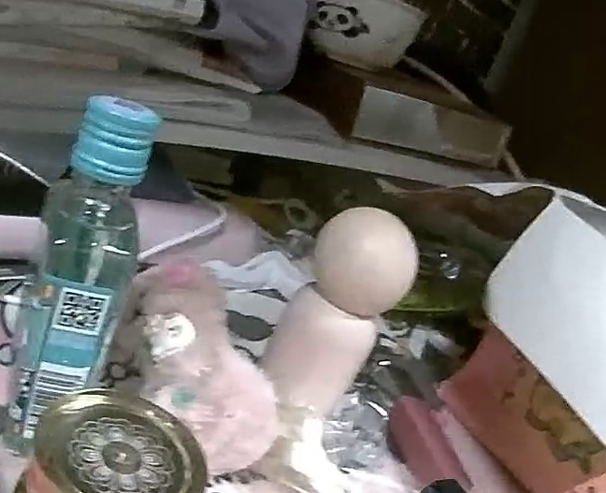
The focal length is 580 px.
What's the z-distance of the spot at pixel (252, 385) from the camera?
a: 0.188 m b: 0.118 m c: 0.074 m d: 0.301 m
Answer: a
How much distance separates the camera from the spot at pixel (421, 59)?
a: 0.576 m b: 1.521 m c: 0.354 m d: 0.936 m
Answer: a
Which sits in front relative to the camera, the spot at pixel (458, 208) or the spot at pixel (318, 376)?
a: the spot at pixel (318, 376) b: the spot at pixel (458, 208)
Answer: a
Identify whichever of the spot at pixel (542, 41) and the spot at pixel (567, 282) lies farther from the camera.
a: the spot at pixel (567, 282) b: the spot at pixel (542, 41)
Answer: b
So how far away from us is the spot at pixel (219, 321) in this picture?
a: 0.043 m b: 0.075 m c: 0.225 m d: 0.130 m
Answer: c
